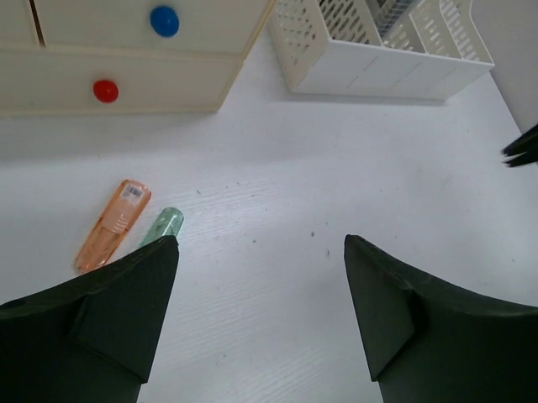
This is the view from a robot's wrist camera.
Looking at the image, is the green-capped highlighter located at <169, 222> situated on the gripper's left or right? Answer: left
Along the approach axis only, how far from the fingertips to the green-capped highlighter located at <169, 222>? Answer: approx. 0.089 metres
